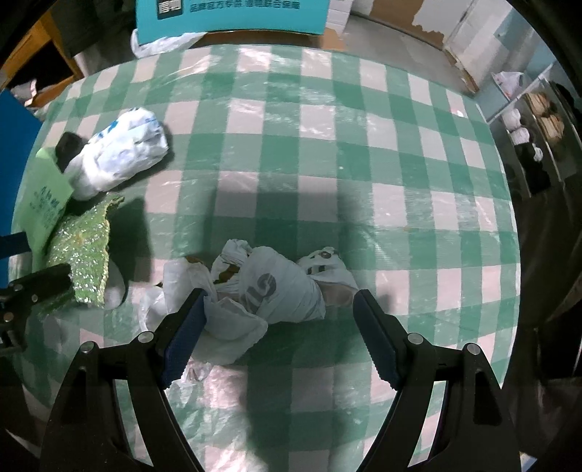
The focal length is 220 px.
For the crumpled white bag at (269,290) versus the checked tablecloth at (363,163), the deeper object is the checked tablecloth.
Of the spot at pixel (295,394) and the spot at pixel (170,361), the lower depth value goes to the spot at pixel (170,361).
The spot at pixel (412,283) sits 151 mm from the camera.
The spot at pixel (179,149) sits 159 mm from the camera.
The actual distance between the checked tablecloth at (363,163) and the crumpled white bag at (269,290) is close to 127 mm.
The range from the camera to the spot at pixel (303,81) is 169 mm.
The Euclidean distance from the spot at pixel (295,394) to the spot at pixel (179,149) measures 204 mm.
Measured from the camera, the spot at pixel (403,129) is 173 mm away.
